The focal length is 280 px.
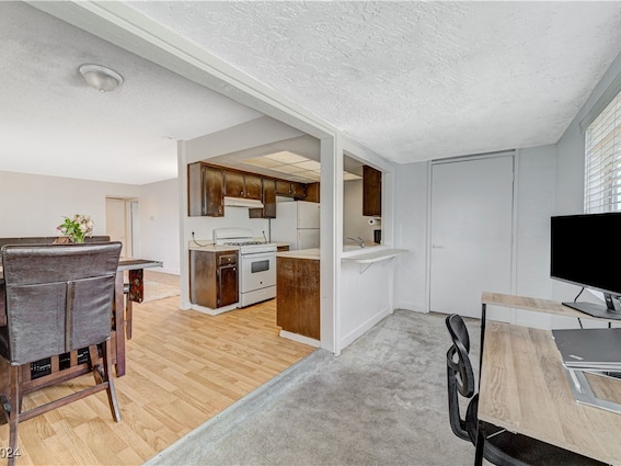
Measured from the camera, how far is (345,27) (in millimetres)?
1251

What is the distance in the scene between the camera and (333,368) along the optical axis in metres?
2.44

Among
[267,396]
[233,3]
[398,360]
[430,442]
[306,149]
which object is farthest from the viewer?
[306,149]

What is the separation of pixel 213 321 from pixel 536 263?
392 centimetres

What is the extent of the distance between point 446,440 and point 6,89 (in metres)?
4.31

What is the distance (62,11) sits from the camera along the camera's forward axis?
40.1 inches

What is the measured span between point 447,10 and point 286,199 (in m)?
4.64

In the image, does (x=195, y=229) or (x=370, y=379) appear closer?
(x=370, y=379)

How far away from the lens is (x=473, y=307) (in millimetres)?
3671

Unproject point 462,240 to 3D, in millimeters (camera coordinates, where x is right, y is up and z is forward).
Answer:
(2016, -98, 3697)

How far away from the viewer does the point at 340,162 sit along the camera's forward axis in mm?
2689

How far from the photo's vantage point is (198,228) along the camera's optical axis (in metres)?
4.22

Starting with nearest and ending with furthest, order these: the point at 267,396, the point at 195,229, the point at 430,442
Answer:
the point at 430,442
the point at 267,396
the point at 195,229

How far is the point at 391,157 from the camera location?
3.73 m

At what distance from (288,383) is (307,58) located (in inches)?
88.0

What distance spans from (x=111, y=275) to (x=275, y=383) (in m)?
1.38

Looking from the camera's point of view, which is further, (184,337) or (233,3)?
(184,337)

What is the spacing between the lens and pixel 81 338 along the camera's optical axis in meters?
1.61

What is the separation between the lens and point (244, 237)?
4981mm

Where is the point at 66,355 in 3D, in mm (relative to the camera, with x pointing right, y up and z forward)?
(-1931, -967, 2184)

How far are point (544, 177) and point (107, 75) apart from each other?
4.38 m

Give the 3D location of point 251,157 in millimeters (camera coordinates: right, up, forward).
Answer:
(-762, 974, 3565)

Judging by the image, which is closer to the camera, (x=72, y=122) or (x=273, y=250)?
(x=72, y=122)
